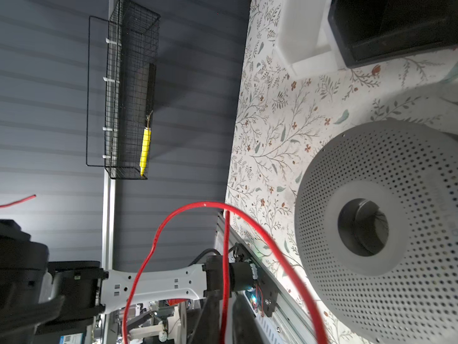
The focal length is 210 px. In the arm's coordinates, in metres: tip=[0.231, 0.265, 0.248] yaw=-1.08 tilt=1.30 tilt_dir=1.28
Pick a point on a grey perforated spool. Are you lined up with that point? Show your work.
Grey perforated spool: at (417, 296)
Going straight down, the gripper lands at: (440, 283)
Error right in the picture ≈ -0.017 m
Error up in the picture ≈ -0.011 m
Picture right, in the arm's axes = (cos(yaw), sin(yaw)) = (cos(-1.08), sin(-1.08)) = (0.471, -0.882)
Picture up, in the arm's axes = (-sin(yaw), cos(yaw)) = (0.882, 0.471)
Move = error right * picture right + error up * picture up = -0.017 * (0.471, -0.882) + (-0.011) * (0.882, 0.471) = (-0.018, 0.010) m
Target = tip + move = (0.231, 0.265) + (-0.018, 0.010) = (0.213, 0.275) m
Length of the move = sqrt((-0.018)^2 + 0.010^2) = 0.021 m
Lined up (within 0.02 m)? 0.021 >= 0.02, so no
